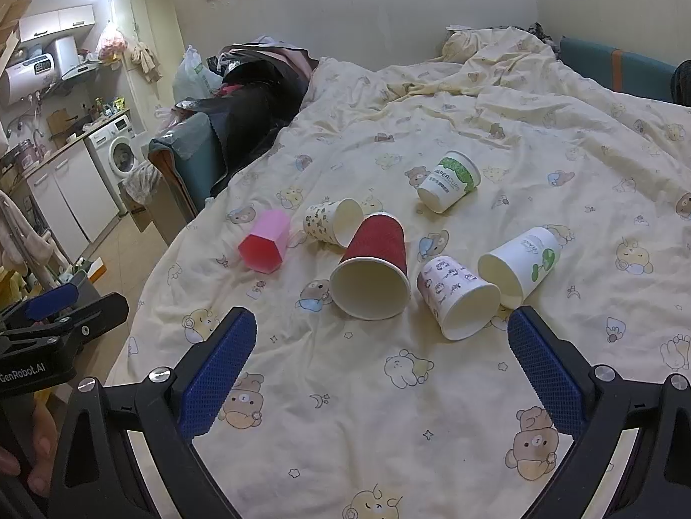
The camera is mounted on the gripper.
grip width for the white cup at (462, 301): 5.9cm
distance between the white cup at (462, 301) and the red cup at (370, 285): 10.2cm
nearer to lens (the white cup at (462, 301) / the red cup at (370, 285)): The white cup
